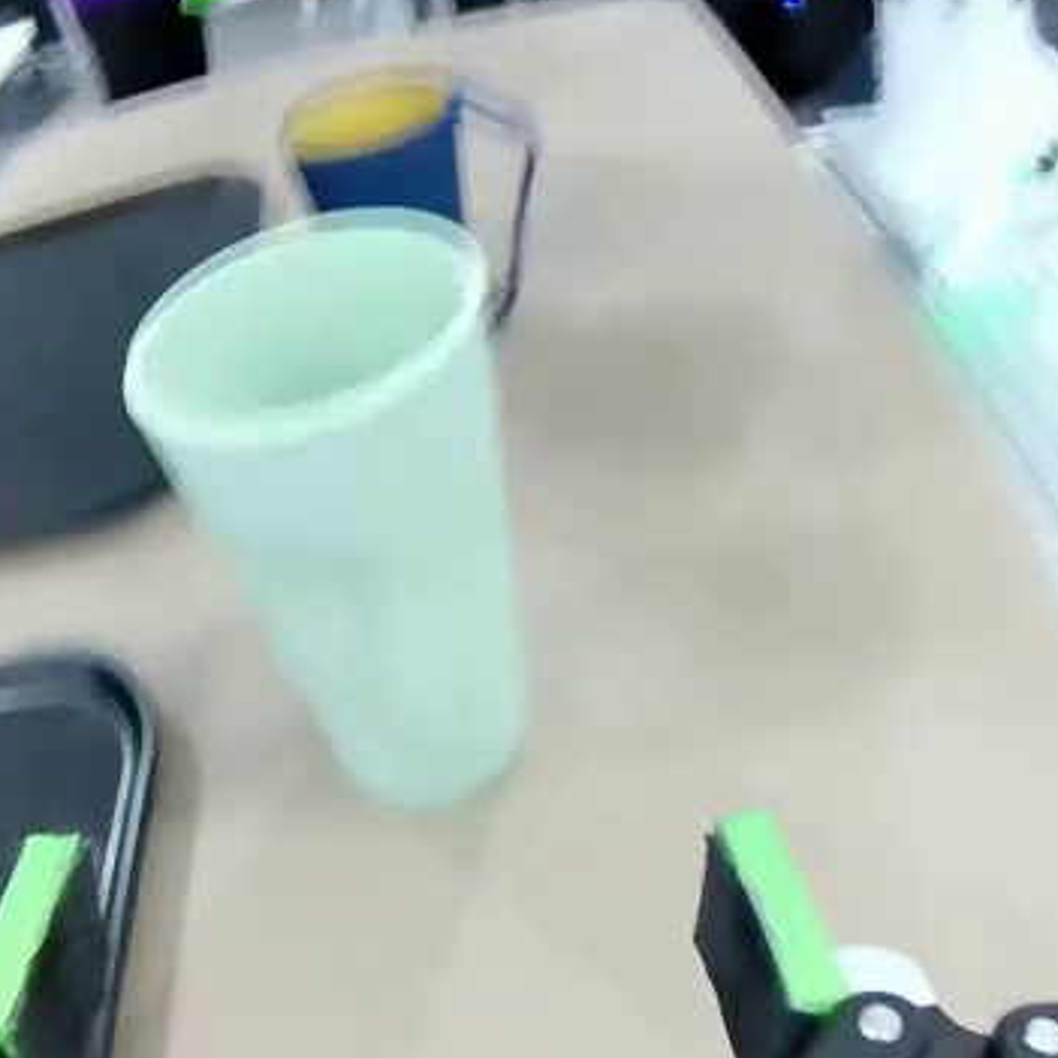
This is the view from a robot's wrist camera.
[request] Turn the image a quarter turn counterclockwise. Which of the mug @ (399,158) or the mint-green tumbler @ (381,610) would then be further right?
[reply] The mint-green tumbler.
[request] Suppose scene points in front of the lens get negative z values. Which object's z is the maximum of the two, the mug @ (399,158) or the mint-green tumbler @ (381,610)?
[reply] The mint-green tumbler.
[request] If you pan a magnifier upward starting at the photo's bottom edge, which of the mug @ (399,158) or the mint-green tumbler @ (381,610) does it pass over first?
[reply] The mint-green tumbler.
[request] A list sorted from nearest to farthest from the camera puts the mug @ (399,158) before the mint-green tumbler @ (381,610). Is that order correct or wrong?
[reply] Wrong.
